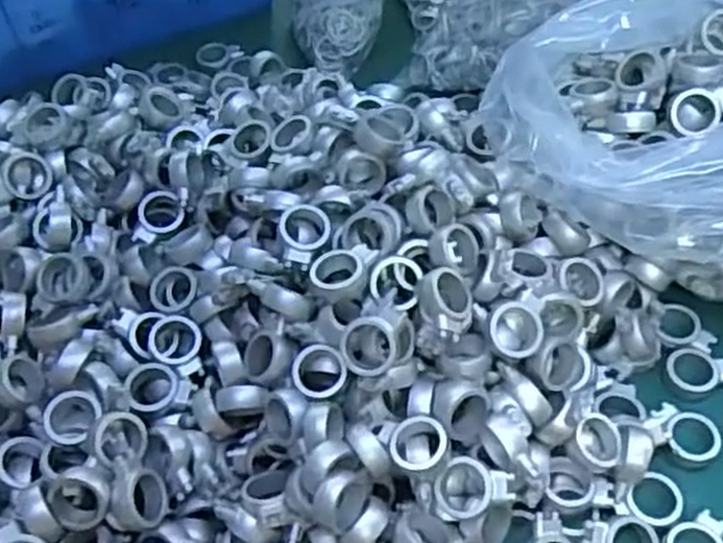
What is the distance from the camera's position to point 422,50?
1.833 feet

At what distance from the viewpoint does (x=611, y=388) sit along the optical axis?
40.9cm

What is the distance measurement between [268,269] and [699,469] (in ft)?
0.751

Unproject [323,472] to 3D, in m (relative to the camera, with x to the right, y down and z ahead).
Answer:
(-0.016, 0.084, 0.339)

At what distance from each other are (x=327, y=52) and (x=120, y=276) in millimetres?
235

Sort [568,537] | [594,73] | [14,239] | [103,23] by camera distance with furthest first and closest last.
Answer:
1. [103,23]
2. [594,73]
3. [14,239]
4. [568,537]

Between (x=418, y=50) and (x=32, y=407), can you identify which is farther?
(x=418, y=50)

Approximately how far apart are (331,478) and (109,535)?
0.101 m

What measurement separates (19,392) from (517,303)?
0.240 meters

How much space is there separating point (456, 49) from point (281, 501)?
1.066ft

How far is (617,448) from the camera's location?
1.218 ft

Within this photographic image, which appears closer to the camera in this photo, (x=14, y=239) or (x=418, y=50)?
(x=14, y=239)

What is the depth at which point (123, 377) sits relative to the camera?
1.270 feet

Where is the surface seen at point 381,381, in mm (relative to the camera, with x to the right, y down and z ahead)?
(9, 49, 357)

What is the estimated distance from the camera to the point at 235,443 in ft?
1.255

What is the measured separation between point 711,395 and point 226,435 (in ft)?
0.801

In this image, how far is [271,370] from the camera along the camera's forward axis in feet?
1.224

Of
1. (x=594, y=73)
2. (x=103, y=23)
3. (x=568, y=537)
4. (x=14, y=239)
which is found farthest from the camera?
(x=103, y=23)

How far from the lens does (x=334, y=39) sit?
1.804ft

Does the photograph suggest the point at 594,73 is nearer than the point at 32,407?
No

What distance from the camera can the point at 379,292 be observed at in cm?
37.9

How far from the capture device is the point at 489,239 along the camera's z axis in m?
0.399

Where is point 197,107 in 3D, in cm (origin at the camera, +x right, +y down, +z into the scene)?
(-10.5, -10.6, 51.2)
